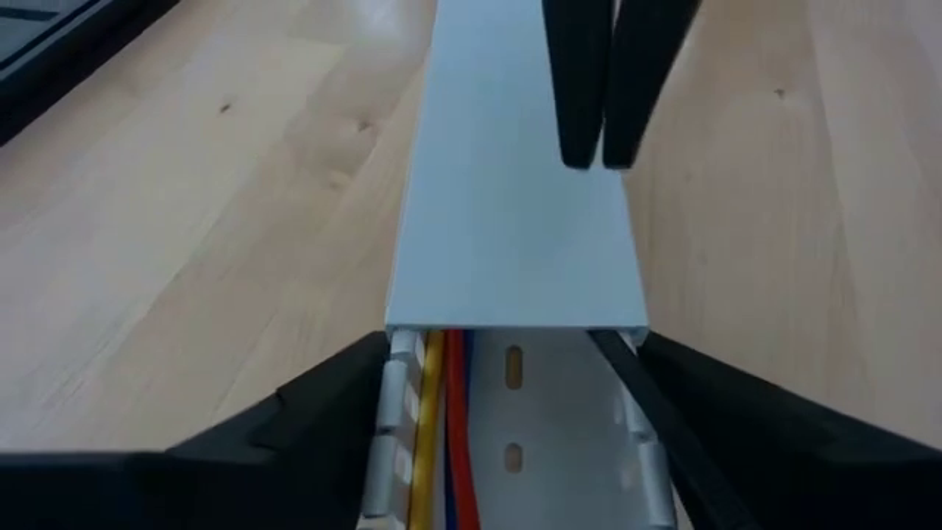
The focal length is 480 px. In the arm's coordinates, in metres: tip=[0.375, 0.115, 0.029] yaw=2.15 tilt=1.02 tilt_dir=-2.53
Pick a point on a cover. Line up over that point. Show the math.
Cover: pixel (514, 192)
Going straight down, the gripper lands at: (518, 352)
Error right in the picture ~ 0.000 m
Error up in the picture ~ 0.027 m
Picture right, in the arm's axes = (cos(yaw), sin(yaw)) = (cos(2.15), sin(2.15)) = (-0.547, 0.837)
Picture up, in the arm's axes = (-sin(yaw), cos(yaw)) = (-0.837, -0.547)
Move = error right * picture right + error up * picture up = 0.000 * (-0.547, 0.837) + 0.027 * (-0.837, -0.547) = (-0.023, -0.015) m
Goal = tip + move = (0.375, 0.115) + (-0.023, -0.015) = (0.352, 0.100) m
Distance to move = sqrt((-0.023)**2 + (-0.015)**2) = 0.027 m
Lined up before the move (within 0.02 m)? 0.027 >= 0.02, so no
